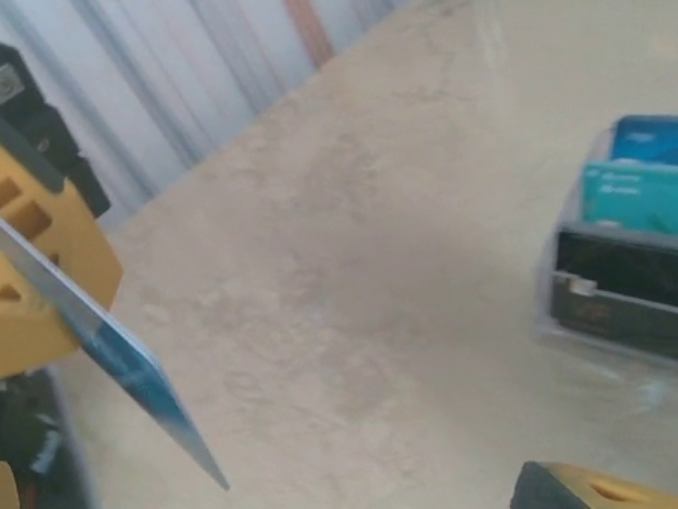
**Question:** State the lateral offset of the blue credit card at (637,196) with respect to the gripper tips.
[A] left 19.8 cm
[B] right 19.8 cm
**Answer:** [B] right 19.8 cm

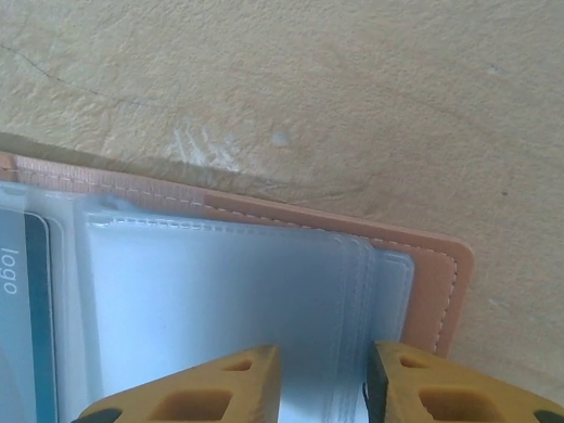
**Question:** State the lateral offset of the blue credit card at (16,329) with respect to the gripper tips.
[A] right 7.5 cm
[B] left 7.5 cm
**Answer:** [B] left 7.5 cm

